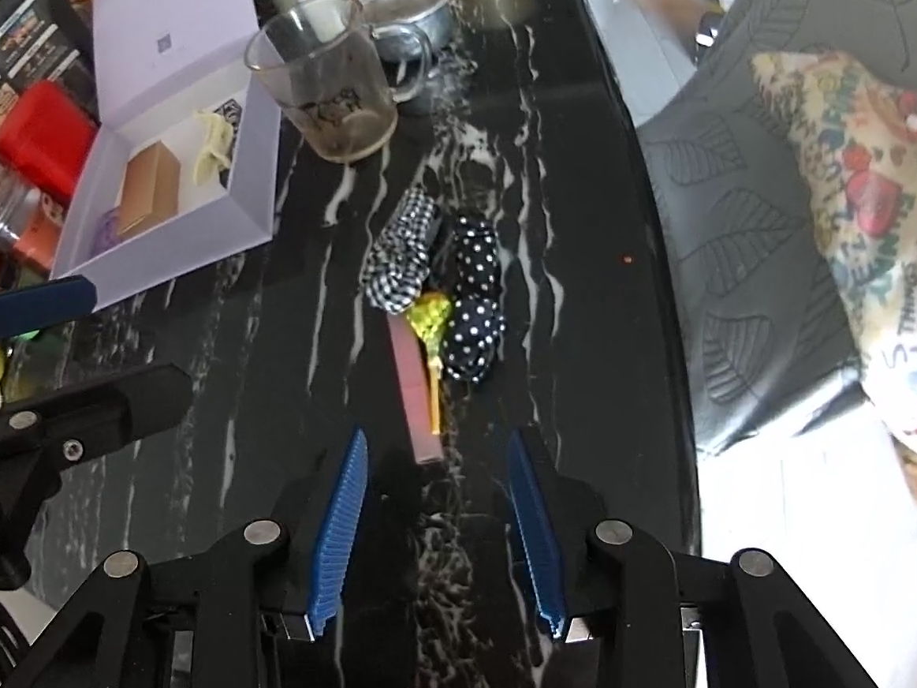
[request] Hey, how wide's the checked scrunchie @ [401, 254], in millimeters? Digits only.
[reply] 33
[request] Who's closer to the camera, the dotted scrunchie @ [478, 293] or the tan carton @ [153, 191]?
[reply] dotted scrunchie
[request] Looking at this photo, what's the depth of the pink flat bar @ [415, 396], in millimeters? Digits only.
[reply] 256
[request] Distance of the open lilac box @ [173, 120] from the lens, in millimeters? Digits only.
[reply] 460
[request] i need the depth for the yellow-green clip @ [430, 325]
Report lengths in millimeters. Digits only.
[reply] 263
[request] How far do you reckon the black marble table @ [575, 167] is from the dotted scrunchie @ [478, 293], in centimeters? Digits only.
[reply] 12
